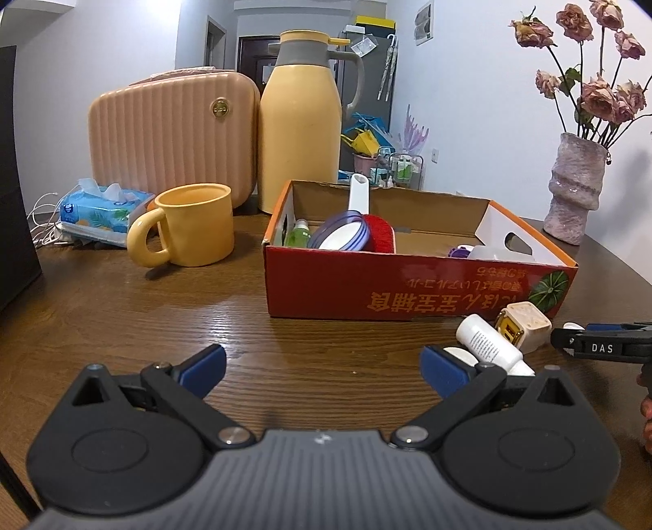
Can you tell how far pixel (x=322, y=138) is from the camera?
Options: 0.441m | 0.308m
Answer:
0.441m
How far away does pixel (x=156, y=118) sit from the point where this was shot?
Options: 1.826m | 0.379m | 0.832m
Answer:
0.379m
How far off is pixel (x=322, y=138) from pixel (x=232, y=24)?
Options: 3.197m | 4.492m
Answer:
4.492m
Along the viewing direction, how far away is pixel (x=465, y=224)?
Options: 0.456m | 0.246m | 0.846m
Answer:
0.456m
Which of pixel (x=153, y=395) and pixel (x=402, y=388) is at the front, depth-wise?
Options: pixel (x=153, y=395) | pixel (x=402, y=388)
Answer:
pixel (x=153, y=395)
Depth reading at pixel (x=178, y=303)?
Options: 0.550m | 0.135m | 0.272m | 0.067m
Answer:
0.272m
